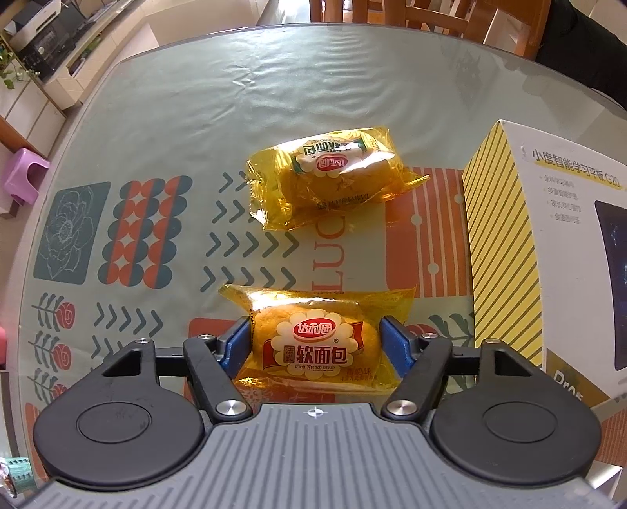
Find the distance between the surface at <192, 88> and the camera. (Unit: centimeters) ~23.0 cm
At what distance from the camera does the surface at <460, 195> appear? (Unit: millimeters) ~185 mm
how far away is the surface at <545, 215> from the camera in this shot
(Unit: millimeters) ~109 mm
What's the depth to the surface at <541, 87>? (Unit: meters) ~0.229 m
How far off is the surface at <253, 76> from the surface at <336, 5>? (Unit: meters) ~0.250 m
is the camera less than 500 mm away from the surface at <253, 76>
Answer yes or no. Yes
